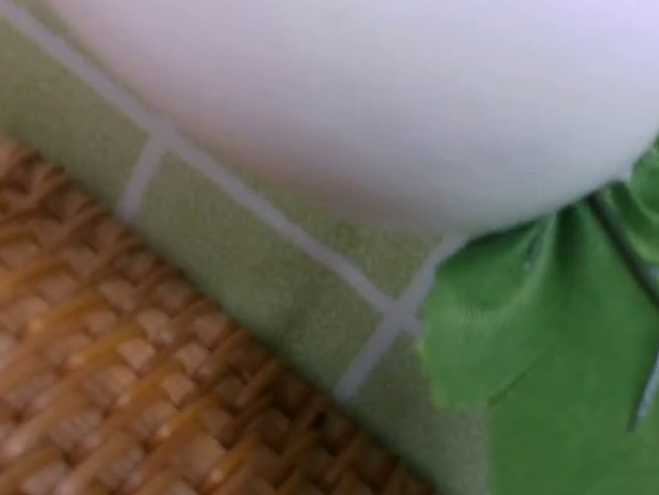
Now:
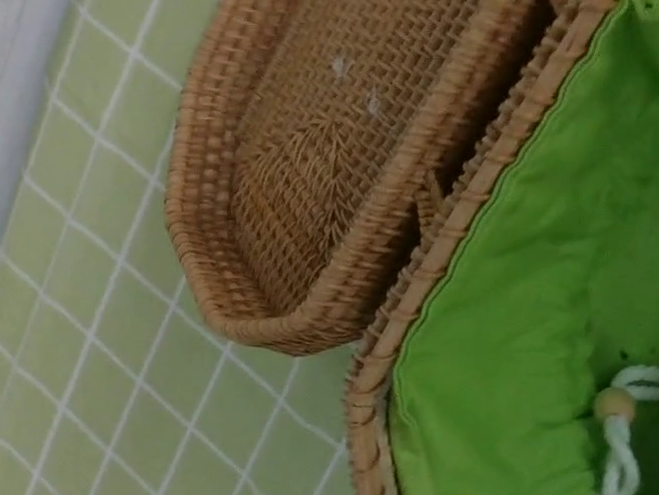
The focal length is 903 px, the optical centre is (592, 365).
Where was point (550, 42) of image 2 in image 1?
out of view
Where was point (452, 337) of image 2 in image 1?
out of view
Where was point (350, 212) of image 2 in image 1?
out of view
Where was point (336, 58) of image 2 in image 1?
out of view
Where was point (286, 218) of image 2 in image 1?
out of view
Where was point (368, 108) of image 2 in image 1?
out of view
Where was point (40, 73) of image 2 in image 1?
out of view
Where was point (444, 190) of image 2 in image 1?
out of view
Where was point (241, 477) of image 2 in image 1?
out of view
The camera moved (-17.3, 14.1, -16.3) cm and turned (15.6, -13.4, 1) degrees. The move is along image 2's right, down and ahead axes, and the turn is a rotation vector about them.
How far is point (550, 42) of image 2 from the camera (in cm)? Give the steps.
In image 1: out of view, so can't triangulate
Depth: about 23.5 cm
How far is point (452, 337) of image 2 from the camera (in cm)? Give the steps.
In image 1: out of view, so can't triangulate
Depth: about 27.4 cm
